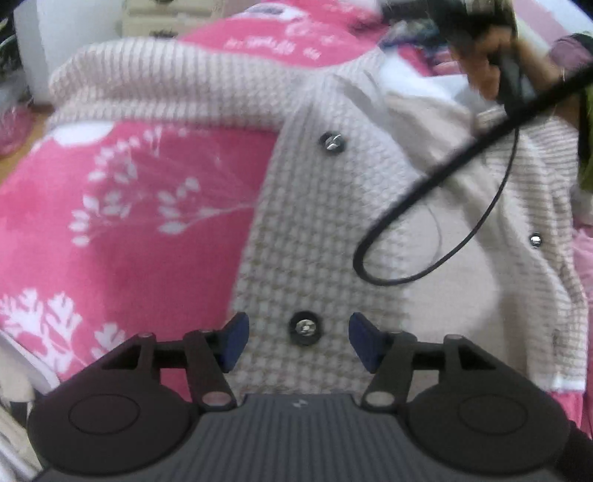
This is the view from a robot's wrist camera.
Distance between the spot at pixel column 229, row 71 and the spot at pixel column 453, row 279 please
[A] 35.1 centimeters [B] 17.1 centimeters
A
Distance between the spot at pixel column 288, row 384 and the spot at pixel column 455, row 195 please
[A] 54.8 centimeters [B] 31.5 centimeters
B
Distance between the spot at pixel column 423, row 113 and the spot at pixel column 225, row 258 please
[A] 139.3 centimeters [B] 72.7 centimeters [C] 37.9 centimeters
C
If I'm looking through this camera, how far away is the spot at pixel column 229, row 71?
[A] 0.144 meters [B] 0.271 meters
B
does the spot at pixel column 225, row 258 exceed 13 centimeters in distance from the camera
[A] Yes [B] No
A
